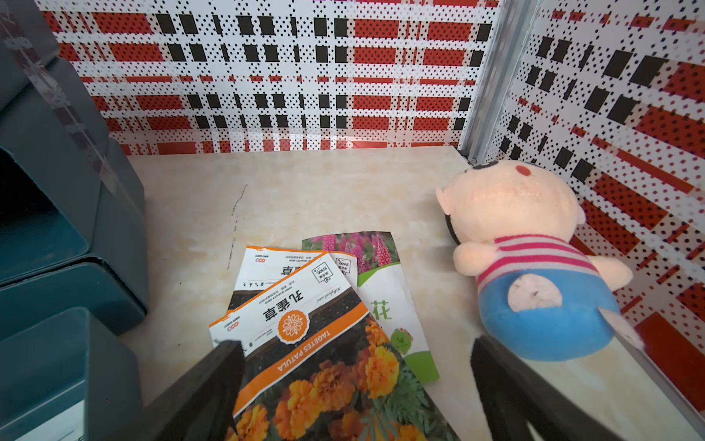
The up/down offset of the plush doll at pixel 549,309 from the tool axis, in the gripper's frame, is 3cm down.
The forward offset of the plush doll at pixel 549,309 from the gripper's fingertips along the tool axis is 6cm.
